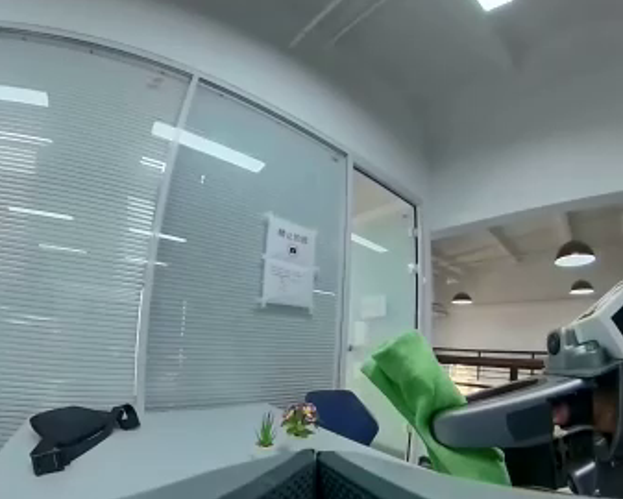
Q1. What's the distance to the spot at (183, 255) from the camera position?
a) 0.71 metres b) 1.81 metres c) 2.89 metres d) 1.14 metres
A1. d

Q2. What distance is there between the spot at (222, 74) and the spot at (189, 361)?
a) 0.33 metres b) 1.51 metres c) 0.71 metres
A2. b

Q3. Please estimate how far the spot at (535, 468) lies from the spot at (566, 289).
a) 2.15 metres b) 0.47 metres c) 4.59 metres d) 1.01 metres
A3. c

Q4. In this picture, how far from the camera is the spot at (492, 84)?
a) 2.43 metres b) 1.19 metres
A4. a

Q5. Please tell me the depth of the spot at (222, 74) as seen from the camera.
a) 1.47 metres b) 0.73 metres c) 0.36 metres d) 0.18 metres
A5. a

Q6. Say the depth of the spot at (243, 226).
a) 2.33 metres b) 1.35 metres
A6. b

